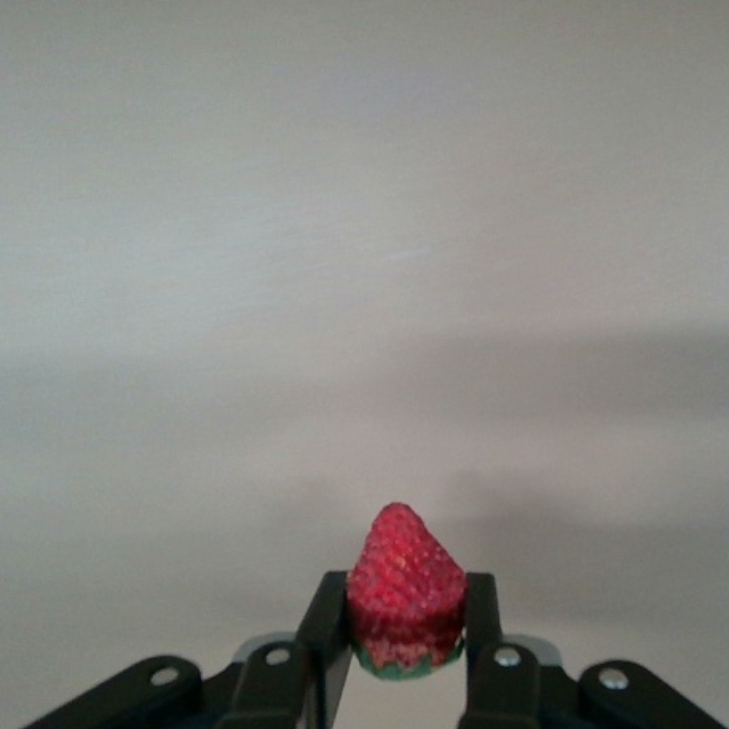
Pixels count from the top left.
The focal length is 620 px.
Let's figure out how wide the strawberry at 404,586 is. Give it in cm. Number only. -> 2.7
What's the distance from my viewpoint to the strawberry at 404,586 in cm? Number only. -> 14.0
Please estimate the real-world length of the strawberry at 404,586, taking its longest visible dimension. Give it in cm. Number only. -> 4.0
